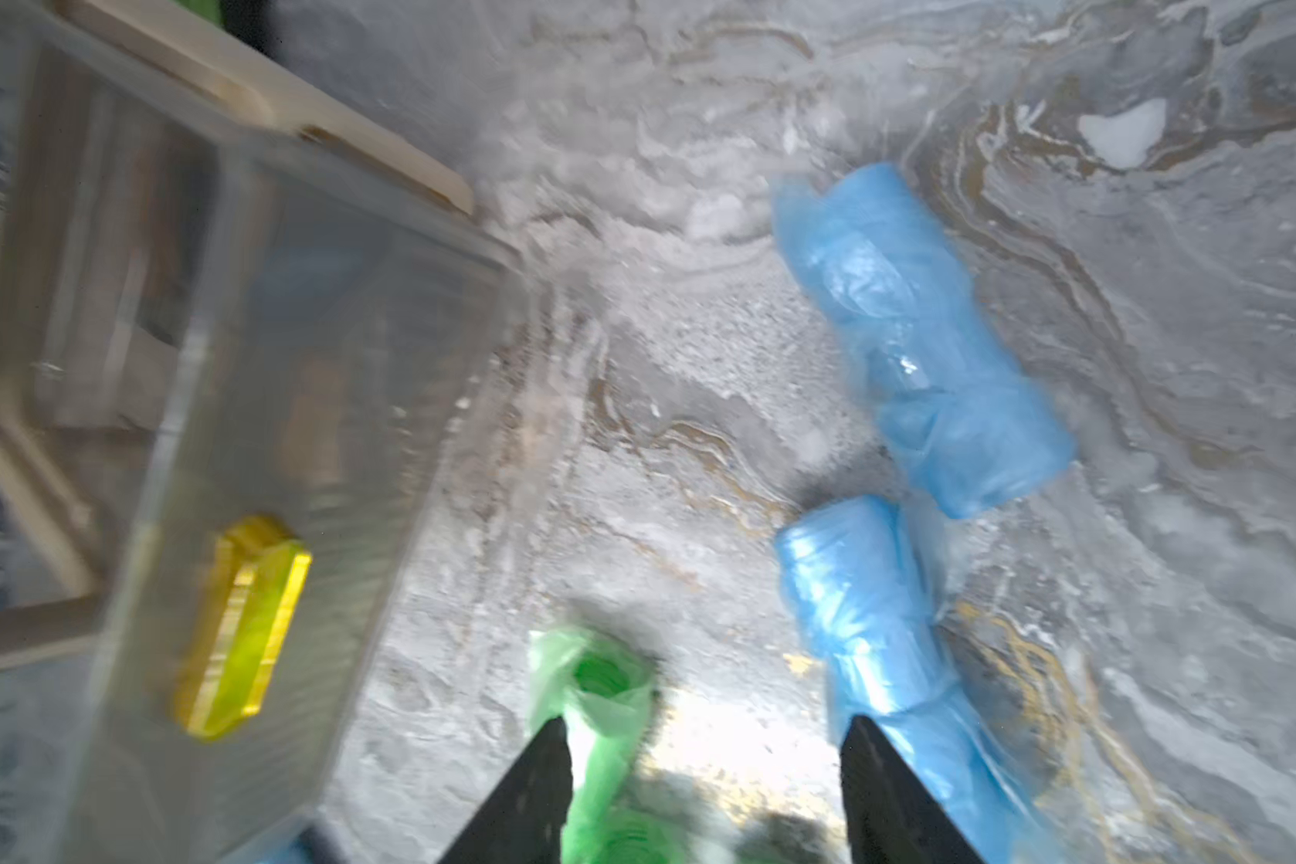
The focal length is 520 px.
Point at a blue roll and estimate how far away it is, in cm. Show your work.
Pixel: (978, 442)
Opposite edges: (826, 194), (1013, 497)
Apparent span = √((1013 - 826)² + (497 - 194)²) = 356 px
Physical span ≈ 9.5 cm
Distance = focal length × physical span / apparent span = 520 × 9.5 / 356 = 13.9 cm
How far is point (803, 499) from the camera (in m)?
0.19
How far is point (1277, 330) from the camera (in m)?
0.14
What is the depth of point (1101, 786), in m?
0.16
